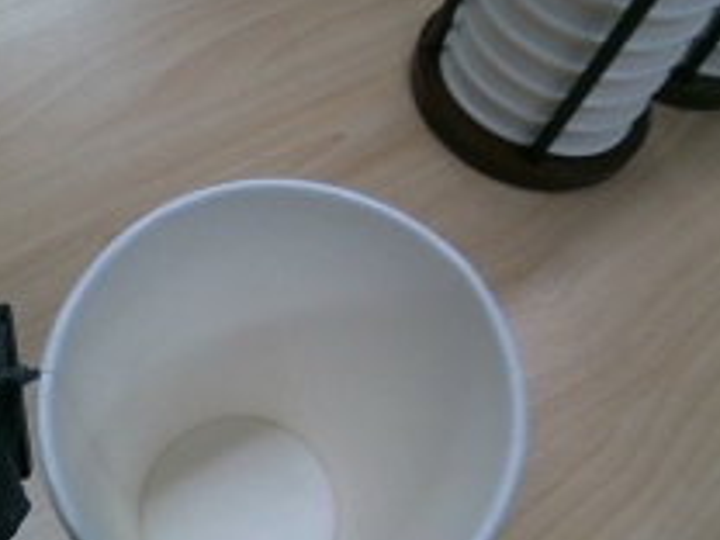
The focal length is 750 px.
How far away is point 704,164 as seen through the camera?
1.147 feet

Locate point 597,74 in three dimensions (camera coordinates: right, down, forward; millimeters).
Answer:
(80, -66, 263)

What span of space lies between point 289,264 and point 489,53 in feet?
0.52

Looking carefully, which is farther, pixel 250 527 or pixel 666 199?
pixel 666 199

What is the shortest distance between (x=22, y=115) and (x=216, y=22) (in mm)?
94

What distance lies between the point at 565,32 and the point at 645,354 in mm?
121

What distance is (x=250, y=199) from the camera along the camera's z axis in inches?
5.88

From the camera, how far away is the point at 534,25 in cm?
27.0

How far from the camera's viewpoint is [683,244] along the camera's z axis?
0.32m

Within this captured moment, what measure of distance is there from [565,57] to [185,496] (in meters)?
0.20

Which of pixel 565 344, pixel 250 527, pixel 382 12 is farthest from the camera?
pixel 382 12

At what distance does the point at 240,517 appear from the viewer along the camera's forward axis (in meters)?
0.22

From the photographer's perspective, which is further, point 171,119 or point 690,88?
point 690,88

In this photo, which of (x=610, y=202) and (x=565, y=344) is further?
(x=610, y=202)

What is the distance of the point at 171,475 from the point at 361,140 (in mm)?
157

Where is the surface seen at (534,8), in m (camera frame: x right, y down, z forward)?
(0.059, -0.089, 0.266)

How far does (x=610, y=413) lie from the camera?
27.1 cm

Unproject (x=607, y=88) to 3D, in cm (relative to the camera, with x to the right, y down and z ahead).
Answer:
(8.9, -6.6, 28.2)

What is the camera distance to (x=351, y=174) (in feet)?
0.99

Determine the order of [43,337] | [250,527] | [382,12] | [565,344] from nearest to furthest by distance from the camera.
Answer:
[250,527]
[43,337]
[565,344]
[382,12]

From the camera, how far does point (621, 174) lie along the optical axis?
1.098 feet

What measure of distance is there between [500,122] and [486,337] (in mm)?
174

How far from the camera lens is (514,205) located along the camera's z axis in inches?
12.26
